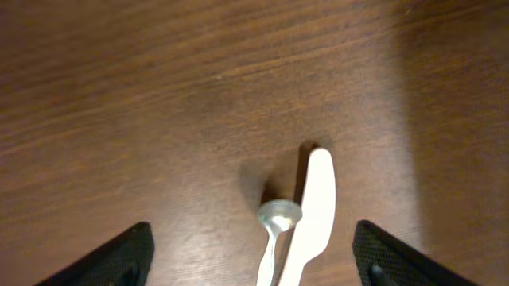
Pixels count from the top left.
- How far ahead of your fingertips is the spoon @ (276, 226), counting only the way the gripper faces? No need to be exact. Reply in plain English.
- Along where the gripper points, the separation between its tips and the spoon @ (276, 226) is 5 cm.
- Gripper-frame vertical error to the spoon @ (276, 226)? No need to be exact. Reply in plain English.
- The up/down move of the end effector in its own frame that lines it up with the spoon @ (276, 226) is 4 cm down.
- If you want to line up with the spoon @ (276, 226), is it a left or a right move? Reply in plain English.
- The side of the gripper that the spoon @ (276, 226) is on is the right.
